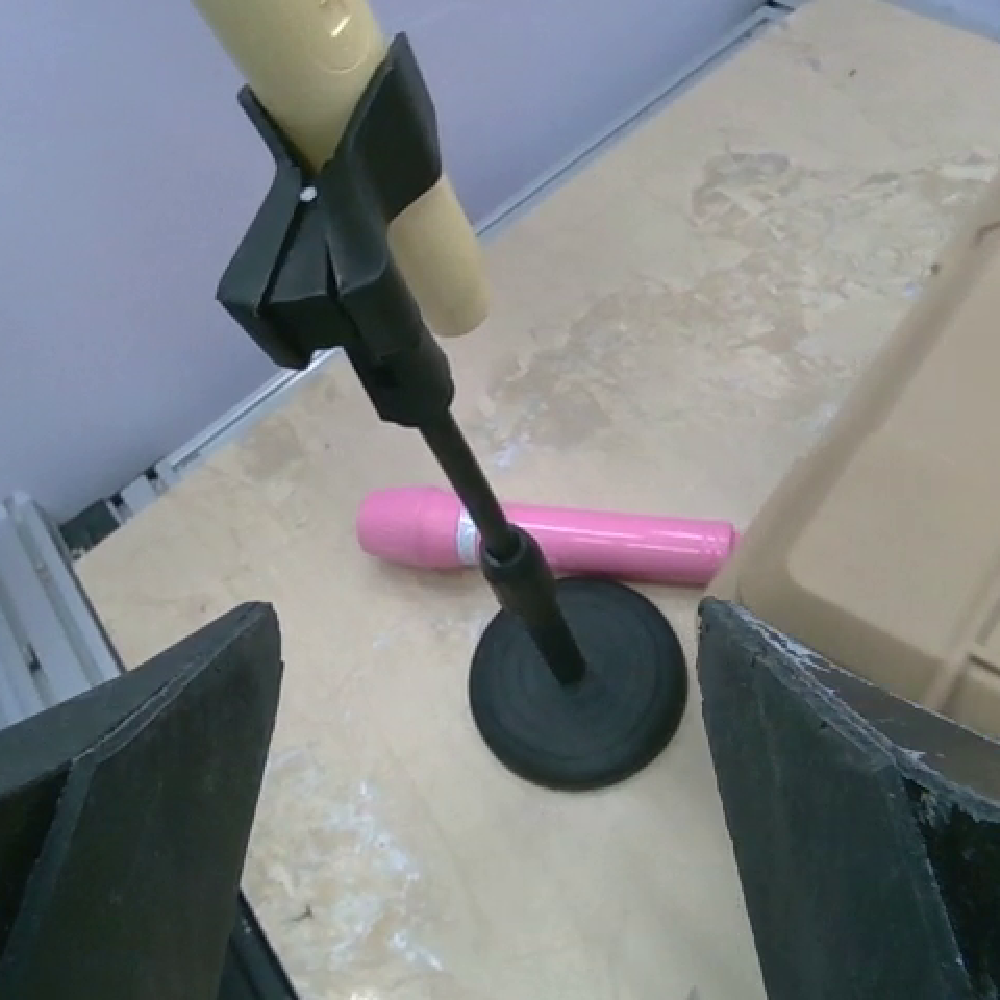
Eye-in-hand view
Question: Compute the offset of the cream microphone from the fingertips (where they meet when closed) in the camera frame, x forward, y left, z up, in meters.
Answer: (0.042, 0.037, 0.124)

